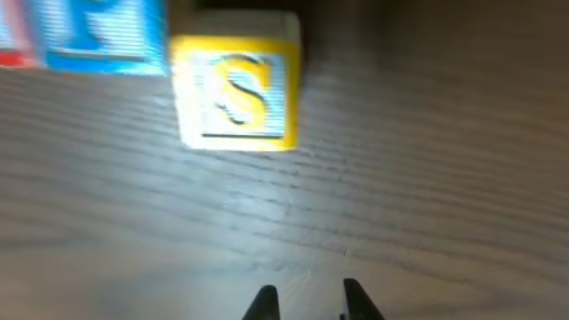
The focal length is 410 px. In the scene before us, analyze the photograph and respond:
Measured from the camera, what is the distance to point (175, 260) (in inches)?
6.73

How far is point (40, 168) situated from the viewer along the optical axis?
0.151 m

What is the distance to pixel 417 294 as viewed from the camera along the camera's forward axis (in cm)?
17.7

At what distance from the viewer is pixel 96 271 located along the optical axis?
17.7cm

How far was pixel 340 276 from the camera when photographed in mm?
173

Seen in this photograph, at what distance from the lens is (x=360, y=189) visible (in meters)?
0.150

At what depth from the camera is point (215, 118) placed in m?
0.104

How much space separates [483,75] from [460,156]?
0.030m

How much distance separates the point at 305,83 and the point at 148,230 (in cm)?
8.8

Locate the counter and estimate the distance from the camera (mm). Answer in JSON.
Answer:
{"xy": [504, 198], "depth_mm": 149}

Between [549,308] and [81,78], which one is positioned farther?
[549,308]

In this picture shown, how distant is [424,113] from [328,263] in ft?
0.244

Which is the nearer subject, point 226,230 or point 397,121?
point 397,121

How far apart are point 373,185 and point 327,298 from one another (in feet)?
0.205

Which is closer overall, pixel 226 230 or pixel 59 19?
pixel 59 19

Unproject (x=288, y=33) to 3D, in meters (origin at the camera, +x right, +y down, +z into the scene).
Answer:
(0.001, -0.030, 0.097)

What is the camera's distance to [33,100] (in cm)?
13.7

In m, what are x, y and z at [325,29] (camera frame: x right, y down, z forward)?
(0.012, -0.039, 0.121)
